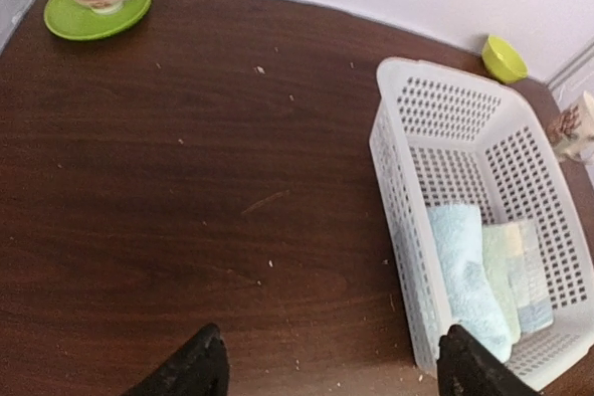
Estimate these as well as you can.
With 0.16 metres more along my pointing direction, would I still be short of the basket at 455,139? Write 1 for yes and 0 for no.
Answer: 1
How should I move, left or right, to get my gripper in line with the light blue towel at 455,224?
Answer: right
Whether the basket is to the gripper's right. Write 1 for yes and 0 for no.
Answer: 1
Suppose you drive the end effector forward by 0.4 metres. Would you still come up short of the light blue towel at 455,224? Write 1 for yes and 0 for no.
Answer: 0
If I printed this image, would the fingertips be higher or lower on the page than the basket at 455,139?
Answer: lower
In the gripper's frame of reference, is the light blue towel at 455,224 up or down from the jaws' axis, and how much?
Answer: down 0.075 metres
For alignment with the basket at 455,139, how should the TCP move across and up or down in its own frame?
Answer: right 0.177 metres; down 0.064 metres
